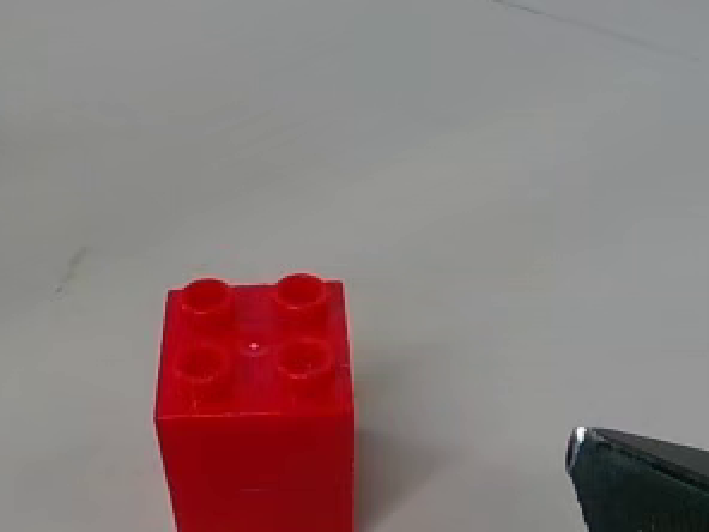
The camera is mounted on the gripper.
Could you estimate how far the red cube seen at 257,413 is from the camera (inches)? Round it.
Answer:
around 5 inches
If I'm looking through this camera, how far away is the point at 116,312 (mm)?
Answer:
around 202 millimetres
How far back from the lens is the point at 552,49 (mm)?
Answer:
around 291 millimetres
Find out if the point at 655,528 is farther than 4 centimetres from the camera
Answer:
yep
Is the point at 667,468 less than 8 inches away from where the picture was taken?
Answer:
yep
